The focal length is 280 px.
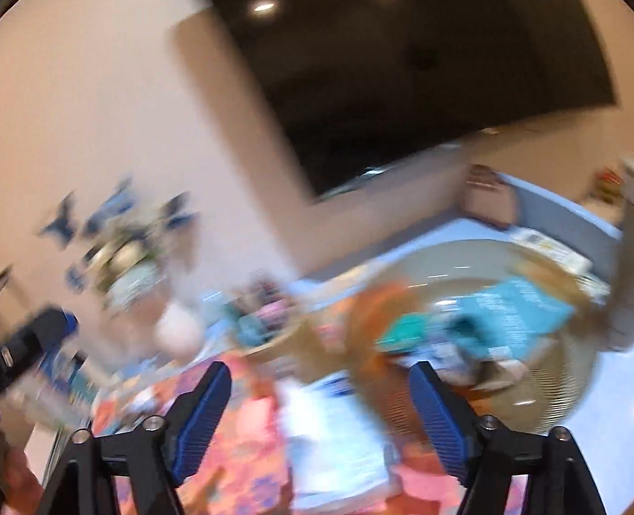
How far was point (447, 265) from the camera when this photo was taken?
352mm

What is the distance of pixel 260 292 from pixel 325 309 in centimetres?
17.8

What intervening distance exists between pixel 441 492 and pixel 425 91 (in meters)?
0.49

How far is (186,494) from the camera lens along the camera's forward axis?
0.24 m

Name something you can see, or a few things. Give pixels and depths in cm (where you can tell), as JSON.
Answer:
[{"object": "pouch", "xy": [519, 306], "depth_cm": 22.6}, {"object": "plate", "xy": [556, 405]}]

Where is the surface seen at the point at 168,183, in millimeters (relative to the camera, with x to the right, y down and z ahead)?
(-266, -141, 442)

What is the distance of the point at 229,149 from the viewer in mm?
440

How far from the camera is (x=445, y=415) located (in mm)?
70

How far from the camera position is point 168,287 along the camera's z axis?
1.751 feet

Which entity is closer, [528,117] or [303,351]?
[303,351]

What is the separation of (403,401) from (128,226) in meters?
0.51

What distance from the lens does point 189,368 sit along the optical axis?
472mm

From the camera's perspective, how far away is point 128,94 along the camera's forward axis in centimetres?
34.7

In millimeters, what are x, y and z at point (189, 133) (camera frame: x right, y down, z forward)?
(-217, -219, 411)

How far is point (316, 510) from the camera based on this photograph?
0.545 ft

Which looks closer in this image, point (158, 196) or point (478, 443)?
point (478, 443)

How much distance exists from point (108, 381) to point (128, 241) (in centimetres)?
45.1

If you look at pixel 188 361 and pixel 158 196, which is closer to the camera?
pixel 158 196
